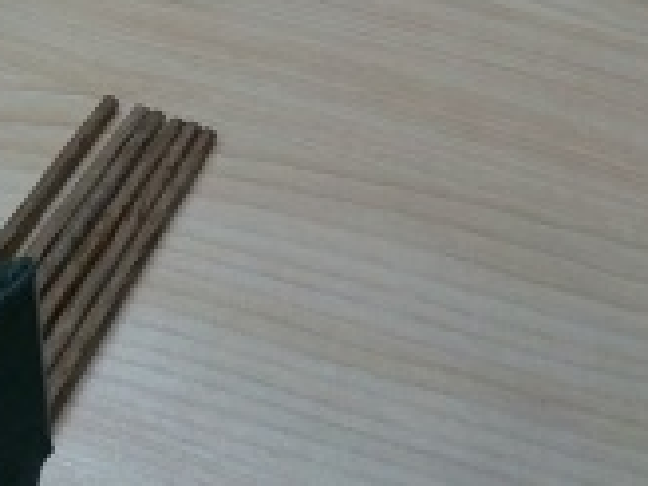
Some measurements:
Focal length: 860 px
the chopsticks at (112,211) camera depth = 21.9 centimeters
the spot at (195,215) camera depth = 22.2 centimeters
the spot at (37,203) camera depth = 22.2 centimeters
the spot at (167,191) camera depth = 22.3 centimeters
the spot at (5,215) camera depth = 22.4 centimeters
